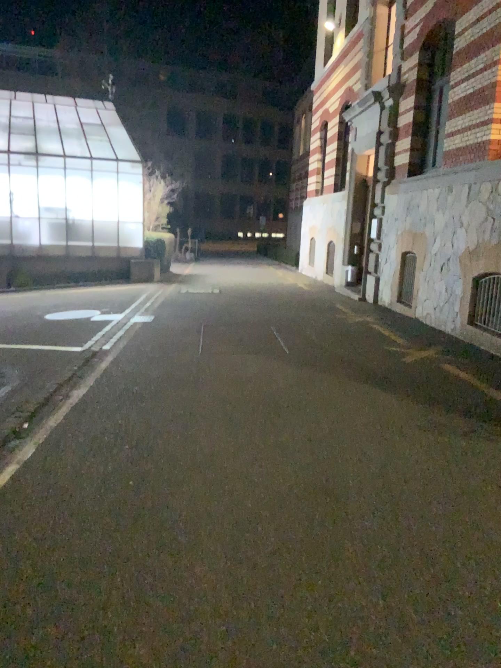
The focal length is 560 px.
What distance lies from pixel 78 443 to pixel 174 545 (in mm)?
1563

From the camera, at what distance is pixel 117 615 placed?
7.18 ft

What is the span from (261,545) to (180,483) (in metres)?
0.83

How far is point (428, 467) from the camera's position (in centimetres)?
364

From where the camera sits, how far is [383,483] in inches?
134

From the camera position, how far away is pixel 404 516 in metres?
2.99

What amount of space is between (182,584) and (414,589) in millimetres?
990

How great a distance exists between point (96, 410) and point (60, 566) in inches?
88.8

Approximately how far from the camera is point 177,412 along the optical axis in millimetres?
4641

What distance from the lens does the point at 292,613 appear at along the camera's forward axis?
87.2 inches

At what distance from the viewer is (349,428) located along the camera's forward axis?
14.2 feet

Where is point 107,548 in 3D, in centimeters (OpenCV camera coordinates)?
(-68, 105, 265)

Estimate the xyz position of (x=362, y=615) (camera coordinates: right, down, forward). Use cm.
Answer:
(45, 114, 221)

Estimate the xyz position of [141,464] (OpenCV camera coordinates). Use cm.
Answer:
(-70, 89, 362)

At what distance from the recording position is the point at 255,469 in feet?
11.7

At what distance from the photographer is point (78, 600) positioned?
227cm
